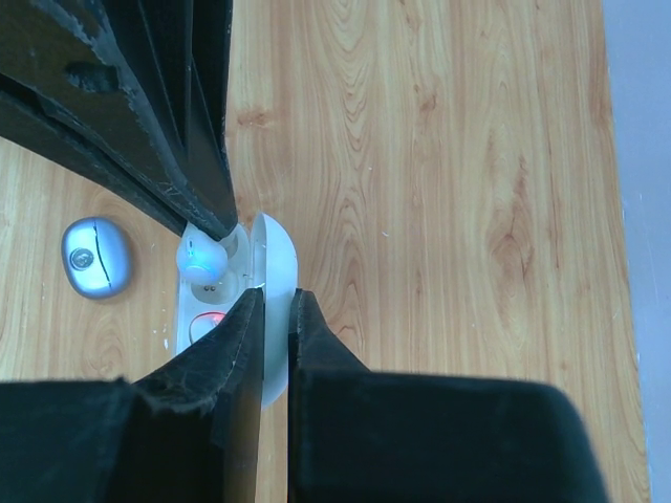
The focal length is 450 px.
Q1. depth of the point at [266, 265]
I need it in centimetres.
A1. About 14.3 cm

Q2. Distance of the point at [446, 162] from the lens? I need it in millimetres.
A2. About 467 mm

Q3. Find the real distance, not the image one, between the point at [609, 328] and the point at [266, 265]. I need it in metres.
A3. About 0.492 m

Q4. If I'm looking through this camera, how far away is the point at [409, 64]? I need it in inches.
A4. About 18.3 in

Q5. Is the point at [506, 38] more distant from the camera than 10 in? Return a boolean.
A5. True

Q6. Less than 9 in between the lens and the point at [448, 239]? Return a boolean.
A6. False

